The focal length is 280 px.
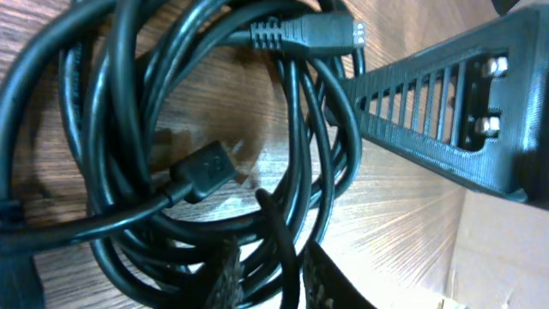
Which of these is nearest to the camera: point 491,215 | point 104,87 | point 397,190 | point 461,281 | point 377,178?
point 104,87

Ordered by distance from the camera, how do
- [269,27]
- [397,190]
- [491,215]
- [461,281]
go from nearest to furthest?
[269,27]
[397,190]
[491,215]
[461,281]

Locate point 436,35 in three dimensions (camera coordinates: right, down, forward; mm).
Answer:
(177, -132, 303)

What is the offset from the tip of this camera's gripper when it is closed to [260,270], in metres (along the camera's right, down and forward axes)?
(-0.004, 0.009, 0.008)

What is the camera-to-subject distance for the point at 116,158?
0.256 feet

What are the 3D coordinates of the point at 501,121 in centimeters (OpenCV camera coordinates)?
(7.9, -1.2, 9.5)

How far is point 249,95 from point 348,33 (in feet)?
0.169

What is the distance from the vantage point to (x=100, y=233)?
6.7 cm

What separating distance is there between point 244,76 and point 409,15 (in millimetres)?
199

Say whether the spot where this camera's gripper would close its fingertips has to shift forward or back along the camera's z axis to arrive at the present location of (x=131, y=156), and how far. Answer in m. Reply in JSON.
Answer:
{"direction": "back", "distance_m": 0.018}

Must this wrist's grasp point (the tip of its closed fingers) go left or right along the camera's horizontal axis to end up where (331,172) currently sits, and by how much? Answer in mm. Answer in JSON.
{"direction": "right", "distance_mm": 26}

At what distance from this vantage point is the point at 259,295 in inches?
4.06

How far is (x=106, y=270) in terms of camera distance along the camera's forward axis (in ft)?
0.273

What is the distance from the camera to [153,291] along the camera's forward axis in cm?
9.0

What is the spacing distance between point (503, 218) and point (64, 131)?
2.535 feet

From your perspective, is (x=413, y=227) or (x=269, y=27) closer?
(x=269, y=27)

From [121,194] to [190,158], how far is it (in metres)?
0.021

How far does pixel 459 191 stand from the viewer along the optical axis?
1.896 feet

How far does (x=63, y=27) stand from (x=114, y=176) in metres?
0.041

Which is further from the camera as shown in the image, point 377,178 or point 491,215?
point 491,215

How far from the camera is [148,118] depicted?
8.2 centimetres

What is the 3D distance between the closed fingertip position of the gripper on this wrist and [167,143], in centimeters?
5.6

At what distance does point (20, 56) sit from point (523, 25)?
15.0 centimetres

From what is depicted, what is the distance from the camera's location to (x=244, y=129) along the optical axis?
0.131m

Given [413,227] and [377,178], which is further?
[413,227]

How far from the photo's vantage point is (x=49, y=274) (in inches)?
3.33

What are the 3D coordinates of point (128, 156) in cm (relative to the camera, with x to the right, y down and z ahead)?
(-4.1, 0.0, 7.7)
